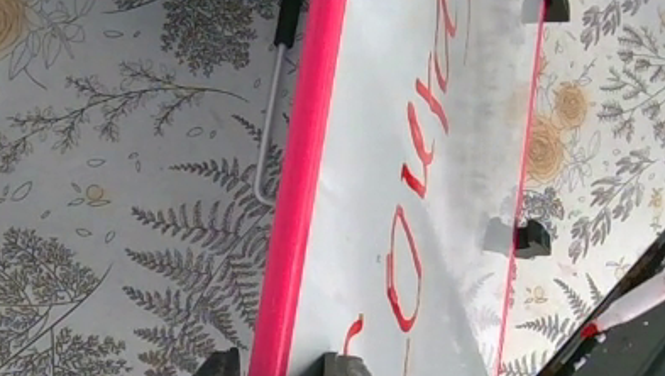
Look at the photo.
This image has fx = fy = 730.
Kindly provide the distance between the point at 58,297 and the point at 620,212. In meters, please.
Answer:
About 0.366 m
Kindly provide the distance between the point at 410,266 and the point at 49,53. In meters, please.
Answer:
About 0.217 m
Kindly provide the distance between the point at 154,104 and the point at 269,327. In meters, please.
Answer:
About 0.253 m
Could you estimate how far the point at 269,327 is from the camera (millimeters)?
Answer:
About 124 mm
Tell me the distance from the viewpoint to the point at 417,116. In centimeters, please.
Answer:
About 20.0 cm
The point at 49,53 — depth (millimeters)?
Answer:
About 337 mm
